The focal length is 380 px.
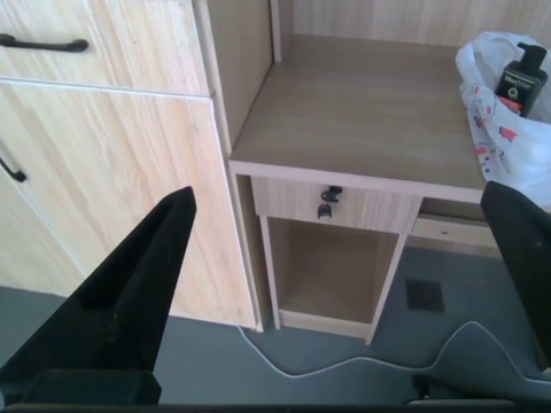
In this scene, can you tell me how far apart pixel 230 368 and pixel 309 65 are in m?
0.745

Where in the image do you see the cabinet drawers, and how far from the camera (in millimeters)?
(49, 69), 501 millimeters

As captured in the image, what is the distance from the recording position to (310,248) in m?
1.045

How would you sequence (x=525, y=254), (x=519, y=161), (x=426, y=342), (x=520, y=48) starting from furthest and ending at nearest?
1. (x=426, y=342)
2. (x=520, y=48)
3. (x=519, y=161)
4. (x=525, y=254)

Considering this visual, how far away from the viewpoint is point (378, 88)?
66.3 centimetres

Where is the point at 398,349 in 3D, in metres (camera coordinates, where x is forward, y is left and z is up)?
(0.950, -0.321, -0.373)

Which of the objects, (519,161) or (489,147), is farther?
(489,147)

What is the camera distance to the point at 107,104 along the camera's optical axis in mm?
522

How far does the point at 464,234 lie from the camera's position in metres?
0.585

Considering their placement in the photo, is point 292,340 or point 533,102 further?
point 292,340

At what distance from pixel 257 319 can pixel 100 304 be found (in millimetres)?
890

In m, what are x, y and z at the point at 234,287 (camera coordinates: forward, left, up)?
(0.822, 0.087, -0.177)

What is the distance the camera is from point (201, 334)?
102.0 cm

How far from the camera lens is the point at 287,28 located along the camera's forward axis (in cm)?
74.5

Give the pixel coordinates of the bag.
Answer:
[520,116]

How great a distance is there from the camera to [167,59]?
45.6cm

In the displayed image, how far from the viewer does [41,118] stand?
0.567 metres

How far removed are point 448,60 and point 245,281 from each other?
60.6 cm

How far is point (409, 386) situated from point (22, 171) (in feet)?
3.071
